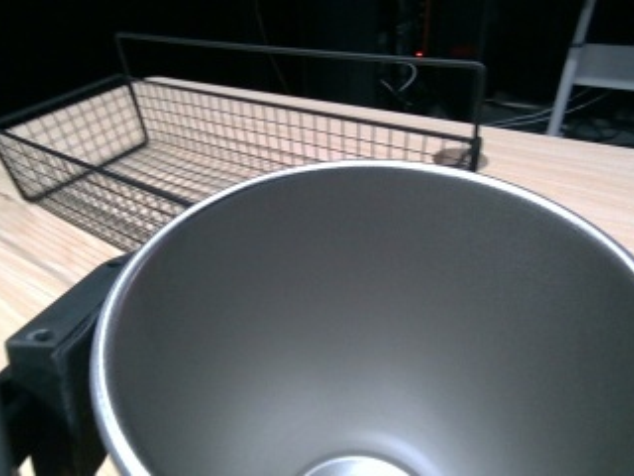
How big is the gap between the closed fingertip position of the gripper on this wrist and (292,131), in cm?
39.4

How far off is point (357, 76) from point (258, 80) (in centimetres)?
38.5

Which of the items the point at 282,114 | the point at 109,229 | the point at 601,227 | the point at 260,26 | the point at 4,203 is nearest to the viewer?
the point at 601,227

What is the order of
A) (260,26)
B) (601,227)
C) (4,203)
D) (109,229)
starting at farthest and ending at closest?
(260,26)
(4,203)
(109,229)
(601,227)

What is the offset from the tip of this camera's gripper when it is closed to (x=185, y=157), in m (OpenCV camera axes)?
(-0.145, -0.091, 0.338)

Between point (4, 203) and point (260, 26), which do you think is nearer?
point (4, 203)

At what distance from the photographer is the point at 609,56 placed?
5.273 ft

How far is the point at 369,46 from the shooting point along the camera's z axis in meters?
1.59

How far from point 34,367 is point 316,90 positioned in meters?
1.83

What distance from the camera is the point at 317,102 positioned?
0.56 metres

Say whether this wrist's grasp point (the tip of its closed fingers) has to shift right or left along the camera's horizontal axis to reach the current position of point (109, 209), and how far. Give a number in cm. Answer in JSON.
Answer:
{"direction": "left", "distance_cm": 19.0}

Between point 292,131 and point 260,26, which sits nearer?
point 292,131

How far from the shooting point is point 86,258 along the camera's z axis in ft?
1.06

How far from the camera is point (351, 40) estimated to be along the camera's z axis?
160.1 cm

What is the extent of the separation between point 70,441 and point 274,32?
1817 mm

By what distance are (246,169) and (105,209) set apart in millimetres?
133

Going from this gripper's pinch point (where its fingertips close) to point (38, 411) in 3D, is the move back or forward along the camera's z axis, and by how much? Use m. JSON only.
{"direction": "back", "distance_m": 0.051}

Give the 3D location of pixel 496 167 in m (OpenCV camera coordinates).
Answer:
(0.160, -0.063, 0.389)

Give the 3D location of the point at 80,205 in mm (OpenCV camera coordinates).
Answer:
(-218, -30, 388)

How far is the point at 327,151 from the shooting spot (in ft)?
1.43

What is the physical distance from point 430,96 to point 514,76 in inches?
16.17

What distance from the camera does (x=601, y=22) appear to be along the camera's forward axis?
1728 millimetres

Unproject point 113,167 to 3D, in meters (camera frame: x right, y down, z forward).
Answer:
(-0.214, -0.074, 0.445)

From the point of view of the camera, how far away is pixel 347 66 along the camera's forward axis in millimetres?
1668

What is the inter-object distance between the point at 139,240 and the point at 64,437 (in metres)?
0.29

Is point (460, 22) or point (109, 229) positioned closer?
point (109, 229)

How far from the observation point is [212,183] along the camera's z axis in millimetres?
400
